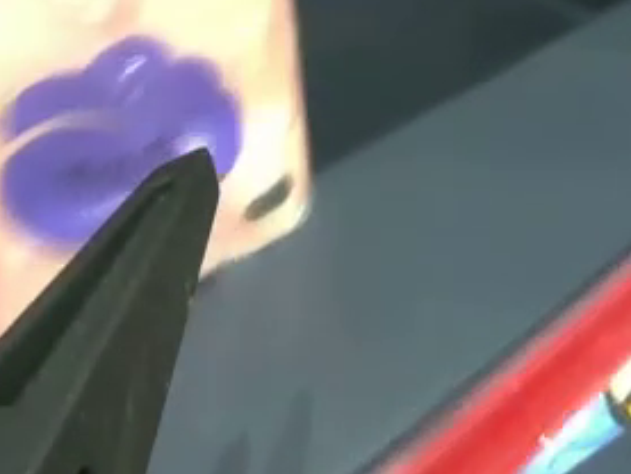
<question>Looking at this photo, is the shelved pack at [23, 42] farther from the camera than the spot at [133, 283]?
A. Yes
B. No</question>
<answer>A</answer>
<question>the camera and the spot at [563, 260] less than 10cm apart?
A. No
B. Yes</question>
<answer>A</answer>
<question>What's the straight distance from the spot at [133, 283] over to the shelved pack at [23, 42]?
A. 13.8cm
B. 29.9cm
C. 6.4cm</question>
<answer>A</answer>
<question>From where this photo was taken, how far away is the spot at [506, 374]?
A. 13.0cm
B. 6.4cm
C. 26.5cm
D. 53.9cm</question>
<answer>C</answer>
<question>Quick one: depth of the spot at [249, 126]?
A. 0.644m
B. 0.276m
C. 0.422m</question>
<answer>B</answer>
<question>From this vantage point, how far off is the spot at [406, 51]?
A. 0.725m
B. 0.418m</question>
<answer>B</answer>
